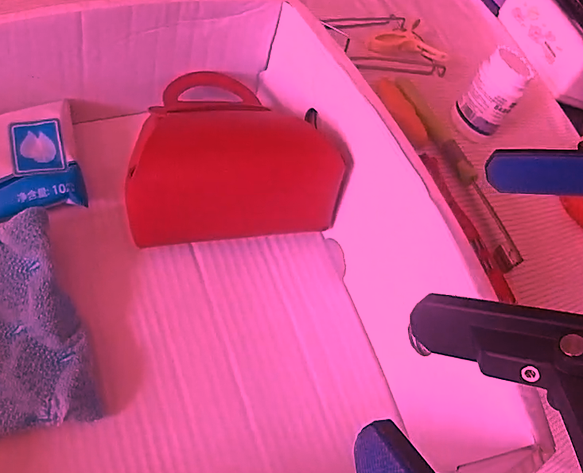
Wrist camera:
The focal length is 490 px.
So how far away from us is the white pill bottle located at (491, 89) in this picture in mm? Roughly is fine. About 409 mm
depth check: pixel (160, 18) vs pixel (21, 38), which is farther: Pixel (160, 18)
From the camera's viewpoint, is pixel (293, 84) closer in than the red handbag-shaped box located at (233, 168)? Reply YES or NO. NO
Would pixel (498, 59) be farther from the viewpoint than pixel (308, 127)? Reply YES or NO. YES
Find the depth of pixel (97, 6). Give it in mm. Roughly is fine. About 253 mm
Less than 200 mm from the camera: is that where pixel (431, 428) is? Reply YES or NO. NO
